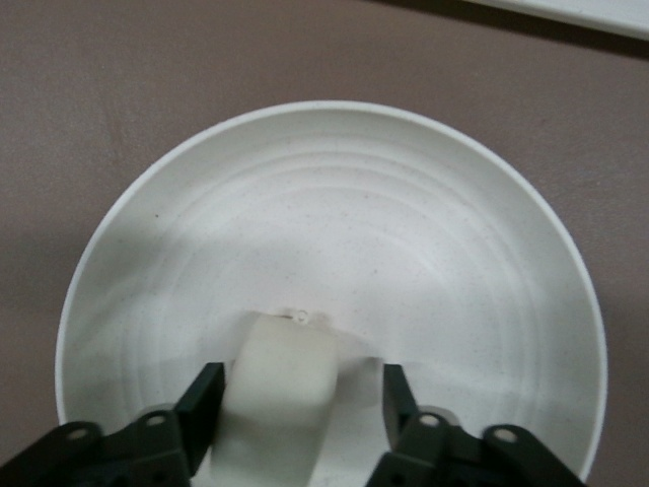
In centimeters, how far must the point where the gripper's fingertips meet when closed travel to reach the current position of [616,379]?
13.3

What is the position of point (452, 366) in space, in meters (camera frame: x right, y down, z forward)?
(0.052, 0.049, 0.163)

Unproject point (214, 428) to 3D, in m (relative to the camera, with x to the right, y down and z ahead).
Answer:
(-0.040, 0.064, 0.138)

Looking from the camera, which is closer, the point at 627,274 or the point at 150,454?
the point at 150,454

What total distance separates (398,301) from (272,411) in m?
0.067

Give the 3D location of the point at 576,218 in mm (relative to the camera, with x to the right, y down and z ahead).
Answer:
(104, -12, 163)

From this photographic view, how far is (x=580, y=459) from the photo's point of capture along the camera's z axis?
145 millimetres

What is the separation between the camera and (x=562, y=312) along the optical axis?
0.149 m

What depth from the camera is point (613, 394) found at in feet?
0.543

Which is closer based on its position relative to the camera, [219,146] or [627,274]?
[219,146]

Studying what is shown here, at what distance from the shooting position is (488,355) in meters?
0.161

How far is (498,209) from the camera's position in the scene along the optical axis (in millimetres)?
150

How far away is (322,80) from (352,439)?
15.0cm

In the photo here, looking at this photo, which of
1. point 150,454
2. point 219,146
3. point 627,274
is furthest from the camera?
point 627,274

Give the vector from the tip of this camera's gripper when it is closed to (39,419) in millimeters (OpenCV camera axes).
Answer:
(-111, 10, 0)

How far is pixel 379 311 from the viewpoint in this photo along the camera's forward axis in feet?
0.532

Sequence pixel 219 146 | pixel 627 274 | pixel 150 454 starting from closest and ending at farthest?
pixel 150 454
pixel 219 146
pixel 627 274

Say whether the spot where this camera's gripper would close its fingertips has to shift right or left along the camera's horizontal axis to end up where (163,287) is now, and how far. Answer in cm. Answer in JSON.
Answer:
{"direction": "left", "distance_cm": 5.5}

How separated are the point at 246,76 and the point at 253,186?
0.152 feet

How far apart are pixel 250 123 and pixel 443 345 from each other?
0.116m

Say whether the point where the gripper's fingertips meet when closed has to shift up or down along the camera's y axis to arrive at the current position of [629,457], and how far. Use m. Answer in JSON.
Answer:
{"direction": "down", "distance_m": 0.027}

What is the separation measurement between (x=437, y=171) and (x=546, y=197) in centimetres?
5.1

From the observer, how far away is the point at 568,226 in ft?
0.535

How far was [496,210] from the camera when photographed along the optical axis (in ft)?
0.496

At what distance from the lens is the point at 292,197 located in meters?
0.157

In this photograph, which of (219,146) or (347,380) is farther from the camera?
(347,380)

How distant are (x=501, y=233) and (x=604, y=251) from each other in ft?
0.163
